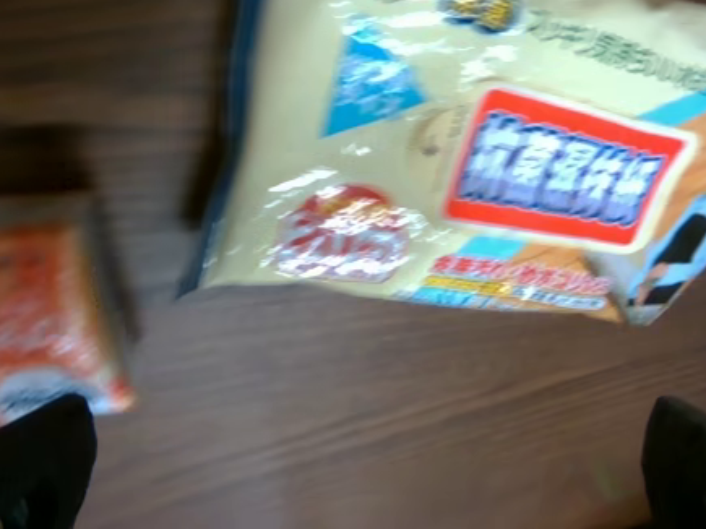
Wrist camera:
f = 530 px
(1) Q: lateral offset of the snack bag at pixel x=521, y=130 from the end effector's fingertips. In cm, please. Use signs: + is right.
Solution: +5.0
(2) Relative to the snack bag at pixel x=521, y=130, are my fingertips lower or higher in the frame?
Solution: lower
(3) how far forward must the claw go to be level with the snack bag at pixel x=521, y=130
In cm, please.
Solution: 8.6
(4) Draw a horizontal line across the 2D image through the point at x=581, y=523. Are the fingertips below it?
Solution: no
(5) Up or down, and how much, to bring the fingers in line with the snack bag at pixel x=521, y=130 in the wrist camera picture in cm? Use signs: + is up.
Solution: +3.1
